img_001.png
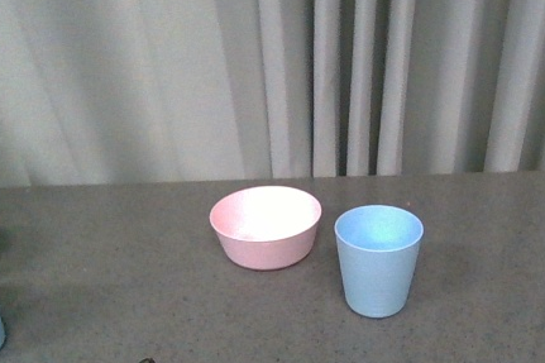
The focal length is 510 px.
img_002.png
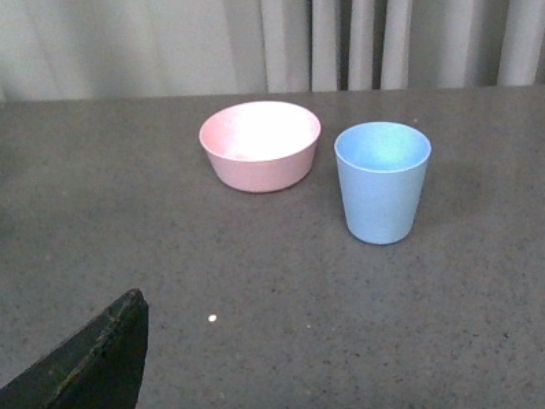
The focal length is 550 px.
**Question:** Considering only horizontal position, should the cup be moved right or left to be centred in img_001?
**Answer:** left

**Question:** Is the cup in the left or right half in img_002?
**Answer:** right

